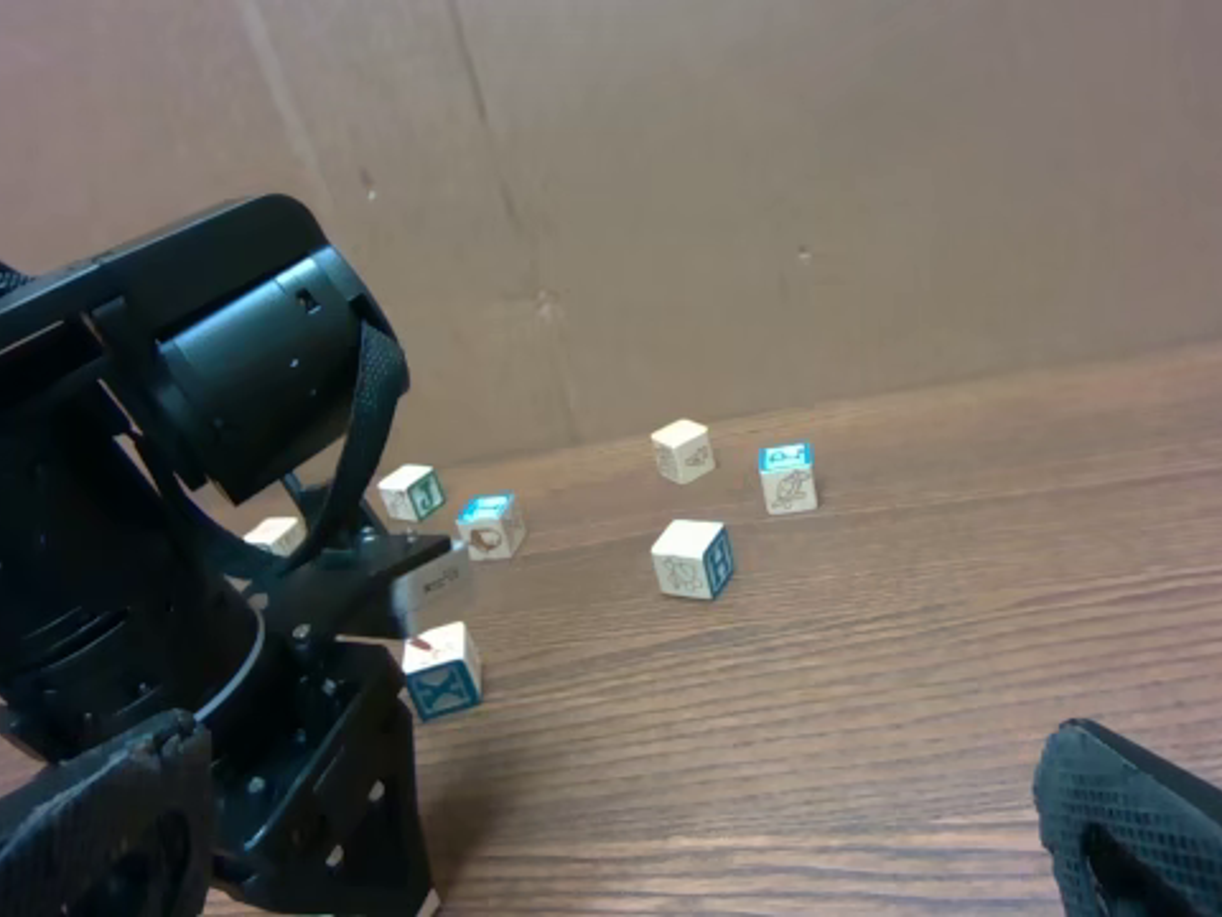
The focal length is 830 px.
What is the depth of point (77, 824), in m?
0.072
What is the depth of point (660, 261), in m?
0.588
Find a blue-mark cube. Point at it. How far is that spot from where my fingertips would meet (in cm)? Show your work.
Where the fingertips would meet: pixel (643, 759), depth ≈ 9.5 cm
Blue-mark cube: pixel (439, 653), depth ≈ 39.5 cm
Ahead = object depth - fingertip depth = 39.5 - 9.5 = 30.0 cm
Right of the fingertips ≈ -9.8 cm
Down from the fingertips ≈ 6.0 cm
Straight-line distance = √(ahead² + right² + down²) = √(30.0² + (-9.8)² + 6.0²) = 32.1 cm
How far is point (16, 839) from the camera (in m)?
0.065
